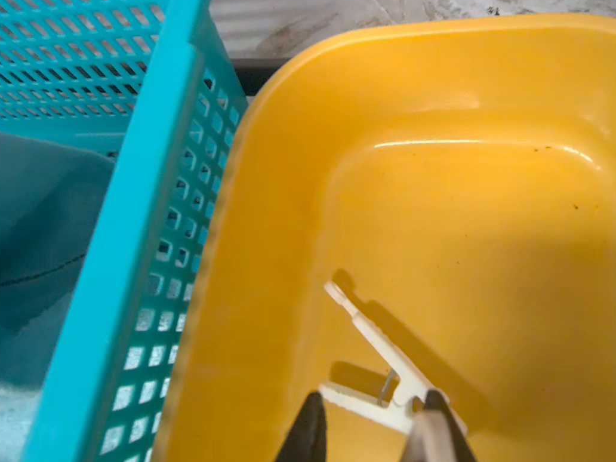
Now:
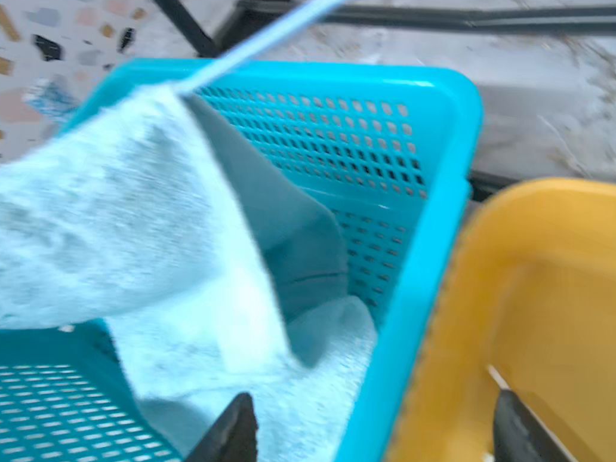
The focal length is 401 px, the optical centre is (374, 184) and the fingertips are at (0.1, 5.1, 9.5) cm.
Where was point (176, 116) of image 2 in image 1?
out of view
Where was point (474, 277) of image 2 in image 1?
[269, 185]
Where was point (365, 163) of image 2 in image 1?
[123, 79]
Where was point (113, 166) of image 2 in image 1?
out of view
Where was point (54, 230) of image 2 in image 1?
out of view
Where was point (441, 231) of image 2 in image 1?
[156, 122]
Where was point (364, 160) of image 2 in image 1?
[120, 76]
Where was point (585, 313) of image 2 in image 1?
[420, 193]
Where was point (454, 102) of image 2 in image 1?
out of view
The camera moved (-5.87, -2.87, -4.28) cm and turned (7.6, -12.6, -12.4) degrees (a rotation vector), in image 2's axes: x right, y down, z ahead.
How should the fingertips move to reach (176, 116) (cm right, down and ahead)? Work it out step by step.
In image 1: out of view, so can't triangulate
Depth by eye: about 13.4 cm
Right of the camera: about -6.6 cm
Down from the camera: about -2.1 cm
Offset = (right, down, depth) - fingertips = (-6.6, -2.1, 13.4) - (0.1, 5.1, 9.5) = (-6.7, -7.2, 3.9) cm
Is that point where the fingertips would close? no
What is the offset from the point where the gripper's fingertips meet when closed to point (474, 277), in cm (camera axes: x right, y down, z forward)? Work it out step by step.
In image 1: (269, 185)
Lens distortion: small
With the camera's turn undone = (269, 185) rotated by (-7.6, 12.6, 12.4) degrees = (355, 225)
Shift in x = 355 - 474 = -119 px
Pixels from centre = 355 - 374 = -19 px
Depth = (focal length * move right - pixels from centre * move ahead) / shift = (401 * (-5.87) - (-19) * (-4.28)) / (-119) = (-2353.87 - 81.32) / (-119) = -2435.19 / (-119) = 20.5 cm
Right of the camera: about 5.1 cm
Down from the camera: about 4.4 cm
Offset = (right, down, depth) - fingertips = (5.1, 4.4, 20.5) - (0.1, 5.1, 9.5) = (5.0, -0.7, 11.0) cm
Is that point where the fingertips would close? no
